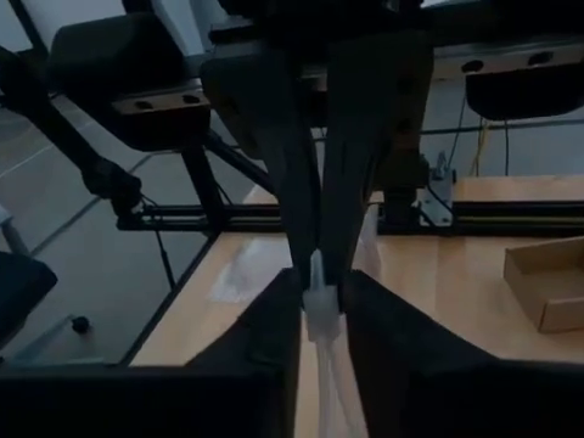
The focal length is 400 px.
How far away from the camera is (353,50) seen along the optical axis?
119 millimetres

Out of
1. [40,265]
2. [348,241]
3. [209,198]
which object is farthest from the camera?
[40,265]

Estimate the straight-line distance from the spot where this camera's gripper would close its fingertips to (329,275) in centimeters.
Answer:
1.0

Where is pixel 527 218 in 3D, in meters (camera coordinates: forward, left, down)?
(0.634, -0.374, -0.001)

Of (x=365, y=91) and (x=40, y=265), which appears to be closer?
(x=365, y=91)

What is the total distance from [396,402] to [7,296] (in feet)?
4.634

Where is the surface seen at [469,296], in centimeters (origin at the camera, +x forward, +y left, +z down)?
(54.9, -24.4, 10.7)

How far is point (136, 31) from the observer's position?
0.433ft

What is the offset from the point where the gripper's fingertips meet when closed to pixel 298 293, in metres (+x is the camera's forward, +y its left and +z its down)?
(-0.022, 0.006, -0.003)

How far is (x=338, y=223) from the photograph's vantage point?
119 millimetres

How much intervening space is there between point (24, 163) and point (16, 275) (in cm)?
327.9

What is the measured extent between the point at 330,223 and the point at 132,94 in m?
0.095

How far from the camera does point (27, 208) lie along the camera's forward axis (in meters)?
2.910

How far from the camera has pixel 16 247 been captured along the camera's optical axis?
1.362m

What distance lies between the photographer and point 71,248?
226.5cm

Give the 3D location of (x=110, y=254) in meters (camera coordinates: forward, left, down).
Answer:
(2.122, 0.994, 0.196)

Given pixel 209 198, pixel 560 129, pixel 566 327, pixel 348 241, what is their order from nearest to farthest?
pixel 348 241 → pixel 566 327 → pixel 209 198 → pixel 560 129

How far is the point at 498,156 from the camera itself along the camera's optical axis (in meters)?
2.158

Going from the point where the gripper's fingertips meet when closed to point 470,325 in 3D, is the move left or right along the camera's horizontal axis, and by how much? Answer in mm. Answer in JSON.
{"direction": "right", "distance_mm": 221}

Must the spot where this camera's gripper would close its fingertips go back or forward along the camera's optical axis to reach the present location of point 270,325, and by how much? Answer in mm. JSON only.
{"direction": "back", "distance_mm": 39}

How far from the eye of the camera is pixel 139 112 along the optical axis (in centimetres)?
16.2

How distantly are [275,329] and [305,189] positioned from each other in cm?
6.1

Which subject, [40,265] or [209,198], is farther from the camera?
[40,265]

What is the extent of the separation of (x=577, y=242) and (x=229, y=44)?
0.566 meters

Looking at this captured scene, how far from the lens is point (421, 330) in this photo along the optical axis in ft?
0.224

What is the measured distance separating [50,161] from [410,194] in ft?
13.201

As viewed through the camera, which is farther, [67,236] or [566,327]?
[67,236]
